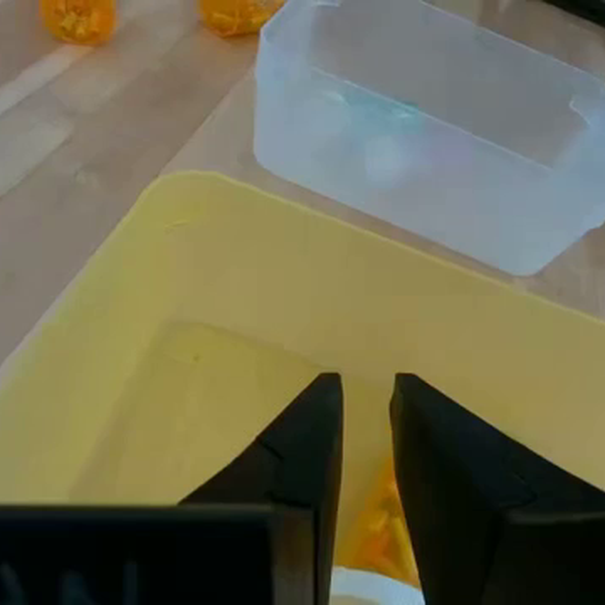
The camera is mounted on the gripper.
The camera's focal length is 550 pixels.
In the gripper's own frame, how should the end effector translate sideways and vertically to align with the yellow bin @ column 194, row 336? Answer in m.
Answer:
Left 0.059 m, down 0.030 m
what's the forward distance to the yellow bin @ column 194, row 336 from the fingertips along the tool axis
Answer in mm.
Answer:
105 mm
